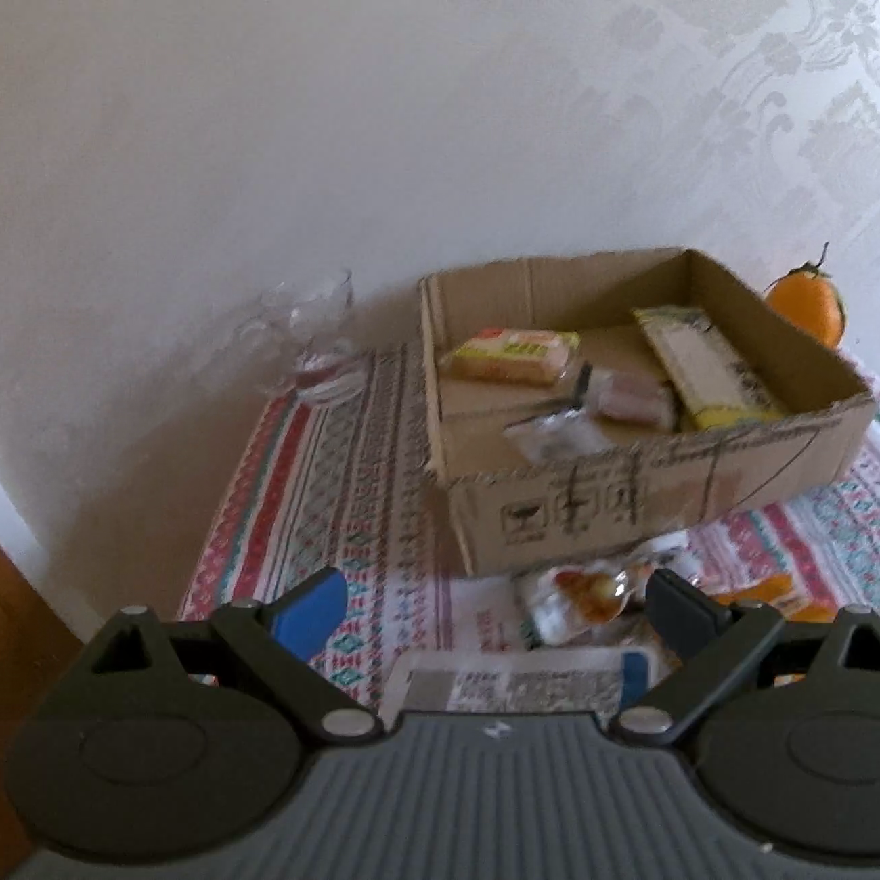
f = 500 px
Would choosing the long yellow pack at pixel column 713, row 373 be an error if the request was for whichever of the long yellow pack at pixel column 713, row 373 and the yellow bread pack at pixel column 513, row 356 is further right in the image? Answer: No
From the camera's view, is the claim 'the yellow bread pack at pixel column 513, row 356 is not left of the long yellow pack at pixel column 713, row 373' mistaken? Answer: Yes
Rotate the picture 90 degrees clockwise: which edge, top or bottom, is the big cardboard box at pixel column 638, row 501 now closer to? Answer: Bottom
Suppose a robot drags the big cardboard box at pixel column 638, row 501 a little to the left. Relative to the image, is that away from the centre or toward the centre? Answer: Toward the centre
